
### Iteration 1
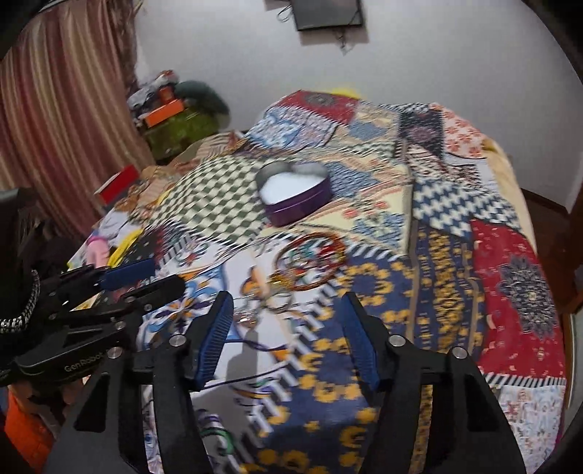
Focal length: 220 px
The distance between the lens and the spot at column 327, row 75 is 111.8 centimeters.
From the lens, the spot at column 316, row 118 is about 57.7 centimeters away.
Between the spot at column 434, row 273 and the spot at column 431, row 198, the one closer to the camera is the spot at column 434, row 273.
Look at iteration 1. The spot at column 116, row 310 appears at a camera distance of 10.2 centimeters.

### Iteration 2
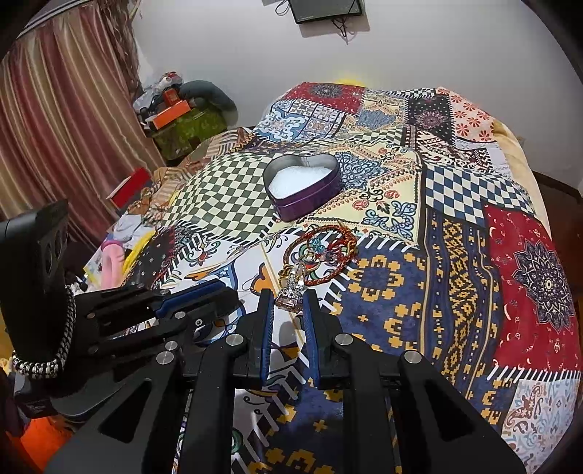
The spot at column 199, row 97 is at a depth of 132.6 centimeters.
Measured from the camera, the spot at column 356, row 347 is 7.2 centimeters away.
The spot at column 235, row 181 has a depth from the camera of 35.2 centimeters.
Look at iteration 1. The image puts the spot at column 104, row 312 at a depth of 9.7 centimeters.
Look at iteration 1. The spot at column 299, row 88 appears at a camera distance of 125.1 centimeters.
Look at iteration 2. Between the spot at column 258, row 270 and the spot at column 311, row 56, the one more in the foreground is the spot at column 258, row 270.
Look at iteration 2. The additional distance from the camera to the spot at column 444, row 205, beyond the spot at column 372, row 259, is 3.7 centimeters.
